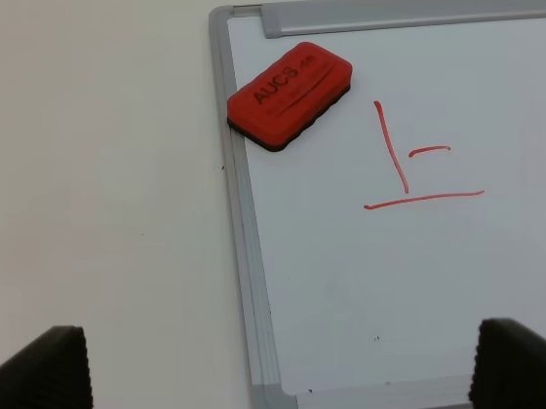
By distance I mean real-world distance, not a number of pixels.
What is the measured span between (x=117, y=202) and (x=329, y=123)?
157 millimetres

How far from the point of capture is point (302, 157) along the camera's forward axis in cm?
40.4

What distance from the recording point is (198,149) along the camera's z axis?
406 mm

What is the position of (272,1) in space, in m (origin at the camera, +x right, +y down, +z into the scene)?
(0.000, -0.172, 0.500)

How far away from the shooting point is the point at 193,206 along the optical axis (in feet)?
1.243

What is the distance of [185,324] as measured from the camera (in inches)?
13.14

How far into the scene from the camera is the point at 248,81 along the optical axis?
43.9 centimetres

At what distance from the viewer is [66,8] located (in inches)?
19.20

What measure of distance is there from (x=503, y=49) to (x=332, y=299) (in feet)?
0.846

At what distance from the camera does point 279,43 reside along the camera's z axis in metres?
0.464

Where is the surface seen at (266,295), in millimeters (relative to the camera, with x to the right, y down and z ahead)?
(-4, 53, 344)

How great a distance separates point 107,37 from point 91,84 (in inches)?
2.09

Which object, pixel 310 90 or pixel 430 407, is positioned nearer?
pixel 430 407

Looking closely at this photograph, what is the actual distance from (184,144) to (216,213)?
62mm

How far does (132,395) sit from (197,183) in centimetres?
14.0

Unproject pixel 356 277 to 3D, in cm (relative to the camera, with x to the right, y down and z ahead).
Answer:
(4.9, 4.3, 35.4)

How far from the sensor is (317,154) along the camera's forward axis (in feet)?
1.331

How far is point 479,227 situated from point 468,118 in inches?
3.60

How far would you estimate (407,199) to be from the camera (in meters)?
0.387

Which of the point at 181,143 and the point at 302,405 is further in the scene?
the point at 181,143
